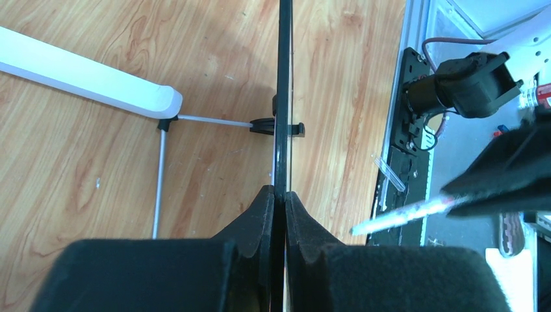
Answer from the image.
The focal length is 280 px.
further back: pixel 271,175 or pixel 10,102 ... Pixel 271,175
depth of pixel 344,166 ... 0.413m
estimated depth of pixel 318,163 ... 0.389m
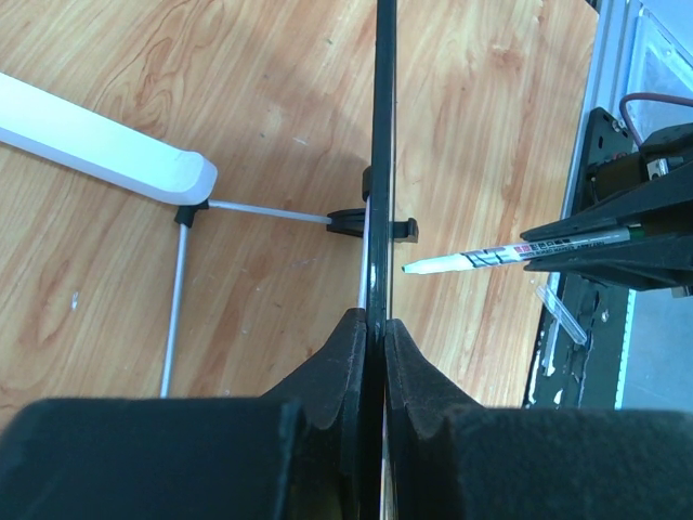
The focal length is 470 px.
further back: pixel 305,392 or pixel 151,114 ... Pixel 151,114
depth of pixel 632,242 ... 0.216m
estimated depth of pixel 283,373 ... 0.316m
